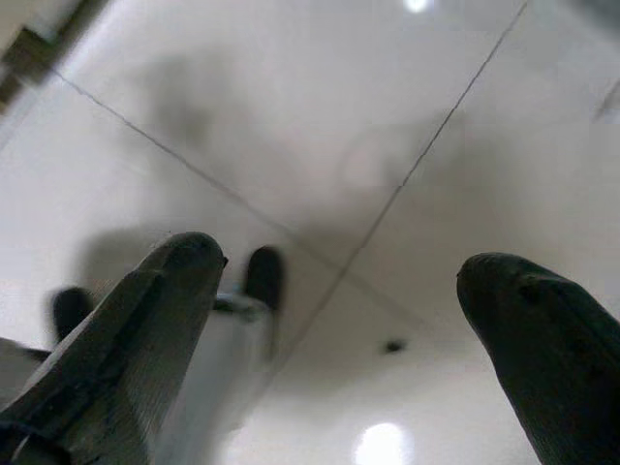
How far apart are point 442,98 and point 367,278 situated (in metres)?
0.310

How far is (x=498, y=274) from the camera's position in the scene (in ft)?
0.277

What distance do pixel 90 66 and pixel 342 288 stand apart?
0.520 metres

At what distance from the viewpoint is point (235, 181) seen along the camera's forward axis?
1.984 feet

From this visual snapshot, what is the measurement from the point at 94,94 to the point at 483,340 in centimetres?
67.9

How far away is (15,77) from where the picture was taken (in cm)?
60.0

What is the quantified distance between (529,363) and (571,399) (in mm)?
10

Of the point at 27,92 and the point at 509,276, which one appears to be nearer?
the point at 509,276

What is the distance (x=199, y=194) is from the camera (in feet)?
1.985

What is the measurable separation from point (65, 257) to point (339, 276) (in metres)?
0.420

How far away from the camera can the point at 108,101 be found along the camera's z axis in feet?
1.992

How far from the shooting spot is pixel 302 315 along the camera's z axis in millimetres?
594

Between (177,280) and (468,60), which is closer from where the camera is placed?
(177,280)

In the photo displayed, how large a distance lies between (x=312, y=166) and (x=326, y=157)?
2.6 cm

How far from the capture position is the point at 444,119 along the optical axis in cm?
62.5

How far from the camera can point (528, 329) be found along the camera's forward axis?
74 mm

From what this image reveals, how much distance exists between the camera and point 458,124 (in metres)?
0.623

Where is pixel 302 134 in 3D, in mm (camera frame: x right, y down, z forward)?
(-10, -147, 608)

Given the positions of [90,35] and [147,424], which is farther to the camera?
[90,35]

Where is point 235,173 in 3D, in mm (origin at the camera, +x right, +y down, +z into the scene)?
(-113, -85, 605)

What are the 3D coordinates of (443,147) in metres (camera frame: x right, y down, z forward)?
(0.214, -0.129, 0.620)
